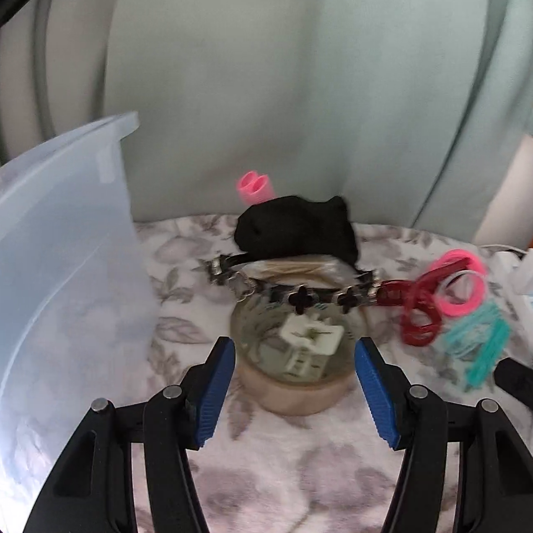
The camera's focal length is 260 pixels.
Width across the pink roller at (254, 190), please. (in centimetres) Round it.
Somewhere near 3 centimetres.

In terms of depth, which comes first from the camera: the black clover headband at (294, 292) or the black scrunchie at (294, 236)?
That would be the black clover headband.

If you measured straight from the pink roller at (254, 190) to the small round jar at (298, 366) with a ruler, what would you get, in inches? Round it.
About 5 inches.

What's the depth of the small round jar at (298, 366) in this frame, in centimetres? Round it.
Around 14 centimetres.

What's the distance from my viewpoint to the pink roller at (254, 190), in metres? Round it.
The camera is 0.20 metres from the pink roller at (254, 190).

